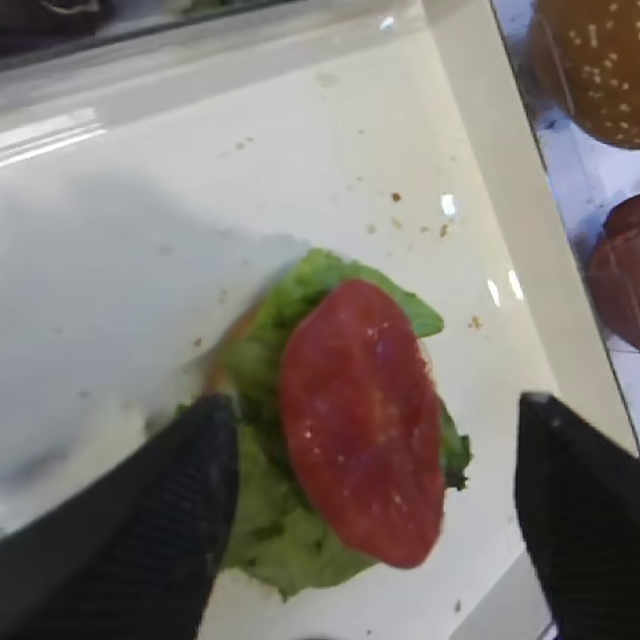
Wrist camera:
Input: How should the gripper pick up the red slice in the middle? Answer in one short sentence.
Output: Grip it gently by its edges so that it doesn't get squashed or torn.
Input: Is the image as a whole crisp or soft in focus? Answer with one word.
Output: Soft
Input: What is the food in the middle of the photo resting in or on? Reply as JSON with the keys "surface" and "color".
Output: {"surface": "tray", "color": "white"}
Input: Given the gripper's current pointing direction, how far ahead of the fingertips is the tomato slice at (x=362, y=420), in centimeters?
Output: Looks like 4.7 cm.
